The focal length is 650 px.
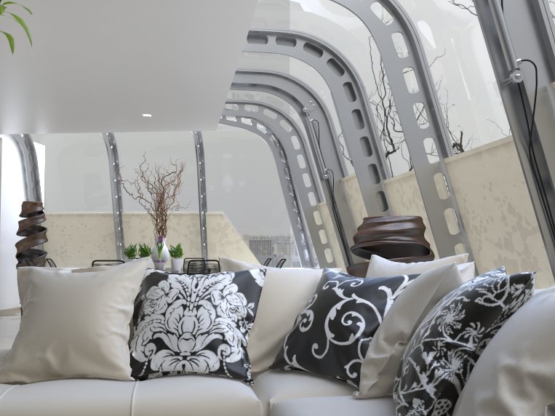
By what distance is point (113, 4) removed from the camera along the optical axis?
5032 mm

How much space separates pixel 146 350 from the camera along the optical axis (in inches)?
102

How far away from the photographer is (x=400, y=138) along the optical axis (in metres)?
6.08

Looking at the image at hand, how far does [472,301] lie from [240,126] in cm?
898

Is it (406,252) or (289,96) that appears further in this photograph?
(289,96)

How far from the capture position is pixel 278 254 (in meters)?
11.7

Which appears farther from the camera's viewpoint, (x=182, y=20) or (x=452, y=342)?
(x=182, y=20)

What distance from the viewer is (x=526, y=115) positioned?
144 inches

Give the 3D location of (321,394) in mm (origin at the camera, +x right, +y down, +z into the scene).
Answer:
(163, 684, 2352)

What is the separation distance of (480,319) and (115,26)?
4640 mm

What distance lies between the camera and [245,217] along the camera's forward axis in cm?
1161

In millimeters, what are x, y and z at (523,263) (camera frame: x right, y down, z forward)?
(1689, 383, 4406)

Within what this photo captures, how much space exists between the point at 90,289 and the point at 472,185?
314 cm

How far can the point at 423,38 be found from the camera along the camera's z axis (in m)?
5.07

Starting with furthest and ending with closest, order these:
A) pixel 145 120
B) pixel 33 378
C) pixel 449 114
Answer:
pixel 145 120
pixel 449 114
pixel 33 378

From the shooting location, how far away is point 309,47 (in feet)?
22.2

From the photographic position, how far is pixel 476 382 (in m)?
1.47

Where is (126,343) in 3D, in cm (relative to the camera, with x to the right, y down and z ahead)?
(-61, 55, 261)

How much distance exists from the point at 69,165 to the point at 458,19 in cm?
880

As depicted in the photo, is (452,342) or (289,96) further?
(289,96)

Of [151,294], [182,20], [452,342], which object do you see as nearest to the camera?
[452,342]

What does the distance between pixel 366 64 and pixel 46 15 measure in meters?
2.94

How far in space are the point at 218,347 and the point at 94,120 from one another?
7430 mm
